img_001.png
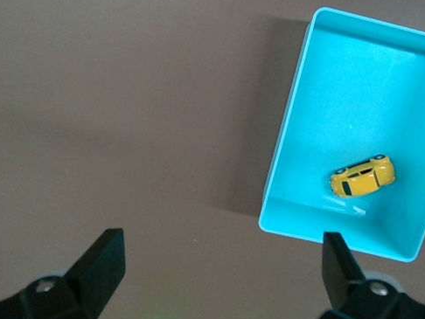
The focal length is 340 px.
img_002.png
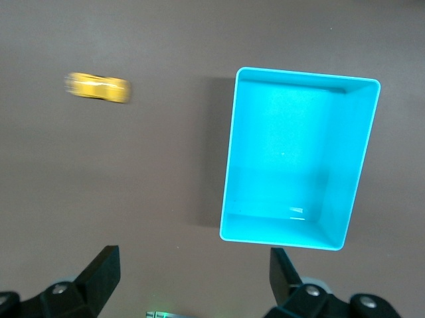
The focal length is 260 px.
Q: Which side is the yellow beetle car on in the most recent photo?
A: left
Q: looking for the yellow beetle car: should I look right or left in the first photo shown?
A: right
